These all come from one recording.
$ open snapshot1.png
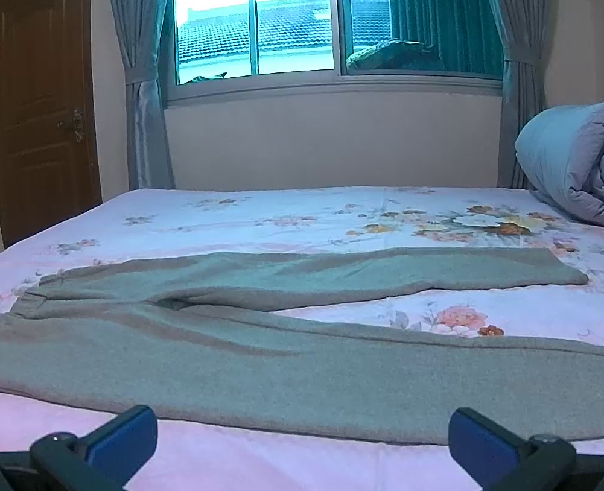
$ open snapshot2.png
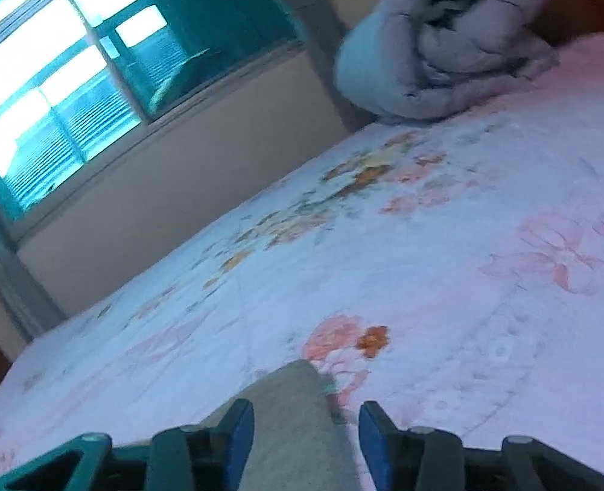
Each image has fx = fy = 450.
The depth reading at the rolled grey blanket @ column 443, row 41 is 2.7 ft.
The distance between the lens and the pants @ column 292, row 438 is 0.9 ft.
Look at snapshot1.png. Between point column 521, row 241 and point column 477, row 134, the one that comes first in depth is point column 521, row 241.
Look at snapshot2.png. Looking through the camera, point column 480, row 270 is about 1.1 ft away.
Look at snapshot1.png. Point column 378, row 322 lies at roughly 1.6 ft from the camera.
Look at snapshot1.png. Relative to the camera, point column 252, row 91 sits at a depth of 6.3 ft.
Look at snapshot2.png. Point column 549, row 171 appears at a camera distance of 1.4 ft.
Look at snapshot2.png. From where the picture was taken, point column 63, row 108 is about 5.7 ft away.
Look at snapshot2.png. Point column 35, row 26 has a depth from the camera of 5.3 ft.
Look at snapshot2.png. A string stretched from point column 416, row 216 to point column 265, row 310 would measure 0.7 ft.
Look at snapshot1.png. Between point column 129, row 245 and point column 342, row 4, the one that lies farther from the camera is point column 342, row 4.
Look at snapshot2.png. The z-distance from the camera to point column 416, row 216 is 1.7 ft.
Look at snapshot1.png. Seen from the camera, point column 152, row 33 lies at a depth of 5.9 ft.
